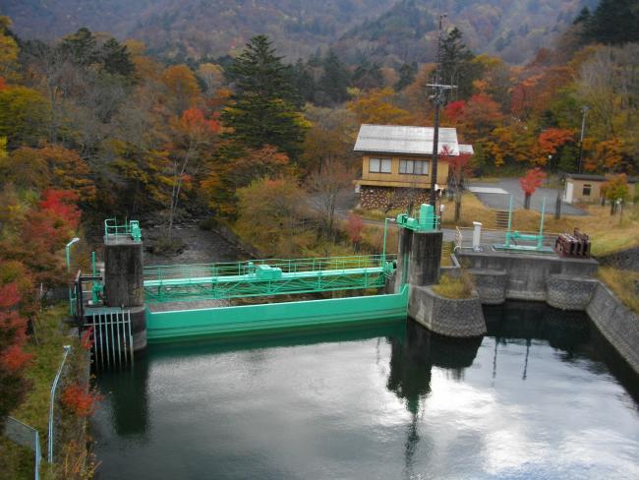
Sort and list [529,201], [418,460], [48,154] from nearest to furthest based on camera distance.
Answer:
[418,460] < [48,154] < [529,201]

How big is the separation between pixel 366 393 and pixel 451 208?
1699 cm

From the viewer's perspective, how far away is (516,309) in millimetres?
25672

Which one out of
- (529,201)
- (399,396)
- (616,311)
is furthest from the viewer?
(529,201)

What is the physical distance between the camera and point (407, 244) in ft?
77.9

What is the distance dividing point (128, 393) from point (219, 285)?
768 cm

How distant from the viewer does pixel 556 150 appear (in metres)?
43.7

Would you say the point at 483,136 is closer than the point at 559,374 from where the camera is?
No

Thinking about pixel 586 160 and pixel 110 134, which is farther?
pixel 586 160

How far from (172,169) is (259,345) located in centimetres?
1756

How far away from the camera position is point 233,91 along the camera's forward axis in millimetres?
56938

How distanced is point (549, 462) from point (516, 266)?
12.9 m

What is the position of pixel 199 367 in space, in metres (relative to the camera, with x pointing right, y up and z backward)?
(-3.87, -4.09, -18.91)

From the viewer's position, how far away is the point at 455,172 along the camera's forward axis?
114 feet

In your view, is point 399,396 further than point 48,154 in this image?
No

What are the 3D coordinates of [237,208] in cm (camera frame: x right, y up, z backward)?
(-469, 183, -3362)

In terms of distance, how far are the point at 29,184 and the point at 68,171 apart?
355 cm

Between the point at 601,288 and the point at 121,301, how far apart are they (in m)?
18.8

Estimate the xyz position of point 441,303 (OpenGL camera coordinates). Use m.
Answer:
(4.57, -2.37, -21.94)

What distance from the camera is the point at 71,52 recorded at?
153 ft

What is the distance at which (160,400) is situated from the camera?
16719mm

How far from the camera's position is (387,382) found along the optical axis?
18609 mm

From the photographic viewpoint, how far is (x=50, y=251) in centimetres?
1747
